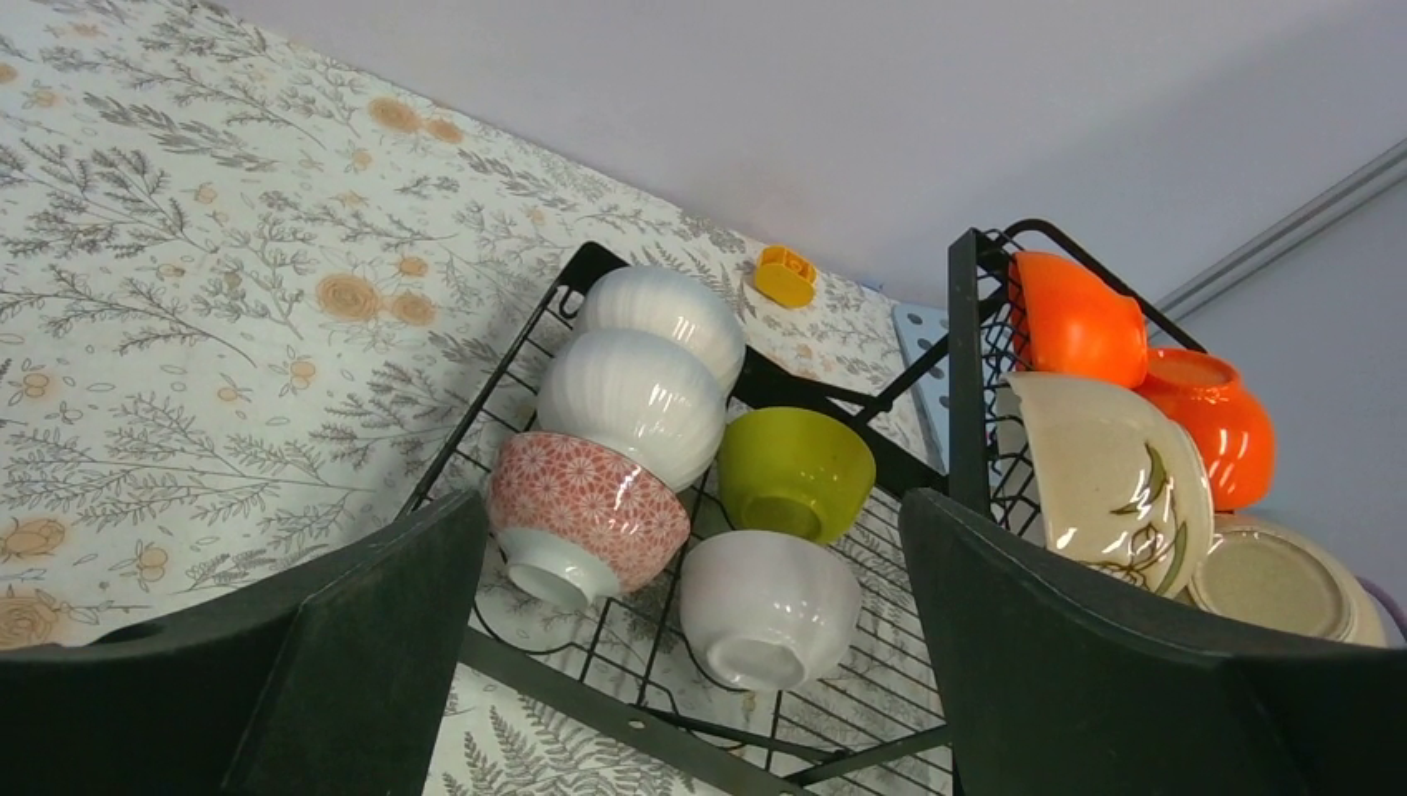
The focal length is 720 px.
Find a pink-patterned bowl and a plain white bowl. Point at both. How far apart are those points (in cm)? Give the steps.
Pink-patterned bowl: at (588, 518), depth ≈ 34.8 cm
Plain white bowl: at (628, 397), depth ≈ 39.8 cm
Gap in the image plane ≈ 6.1 cm
Depth gap = 39.8 - 34.8 = 5.0 cm
Total distance = √(gap in the image plane² + depth gap²) = √(6.1² + 5.0²) = 7.9 cm
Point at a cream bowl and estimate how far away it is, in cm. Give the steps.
Location: (1120, 490)
Opposite edges: (997, 432), (1211, 521)
Apparent span = √((1211 - 997)² + (521 - 432)²) = 232 px
Real span ≈ 8.4 cm
Distance from the camera = focal length · real span / apparent span = 720 · 8.4 / 232 = 26.1 cm
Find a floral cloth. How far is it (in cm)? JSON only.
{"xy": [291, 241], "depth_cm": 46.6}
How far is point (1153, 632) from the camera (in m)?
0.072
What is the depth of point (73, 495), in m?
0.331
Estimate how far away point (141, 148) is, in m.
0.445
